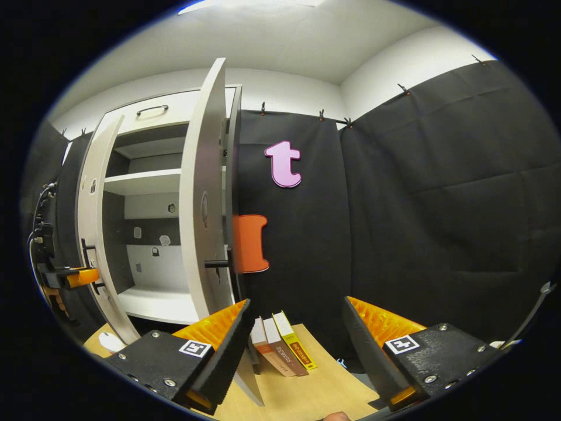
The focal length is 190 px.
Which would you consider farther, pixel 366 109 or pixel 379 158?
pixel 366 109

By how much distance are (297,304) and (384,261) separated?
27.0cm

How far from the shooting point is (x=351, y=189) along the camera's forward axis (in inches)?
22.23

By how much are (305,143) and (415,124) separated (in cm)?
32.7

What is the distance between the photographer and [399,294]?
36.9 cm

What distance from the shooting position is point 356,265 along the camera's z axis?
0.52 meters

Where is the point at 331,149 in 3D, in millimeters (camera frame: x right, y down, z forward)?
(160, -220, 551)

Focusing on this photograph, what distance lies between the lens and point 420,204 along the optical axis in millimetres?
351

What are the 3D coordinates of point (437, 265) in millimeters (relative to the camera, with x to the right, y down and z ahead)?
(347, 139, 289)

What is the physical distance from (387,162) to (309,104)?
86.8 centimetres

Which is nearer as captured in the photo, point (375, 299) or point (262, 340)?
point (262, 340)

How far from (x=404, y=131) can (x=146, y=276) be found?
28.43 inches

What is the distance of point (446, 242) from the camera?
0.28m

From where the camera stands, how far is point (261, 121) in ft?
1.61

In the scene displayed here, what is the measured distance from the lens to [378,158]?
470mm

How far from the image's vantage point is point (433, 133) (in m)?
0.29

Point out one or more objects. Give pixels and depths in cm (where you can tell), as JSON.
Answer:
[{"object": "black cloth wall", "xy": [446, 205], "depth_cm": 28.6}, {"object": "wooden table", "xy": [324, 392]}]

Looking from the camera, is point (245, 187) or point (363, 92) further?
point (363, 92)
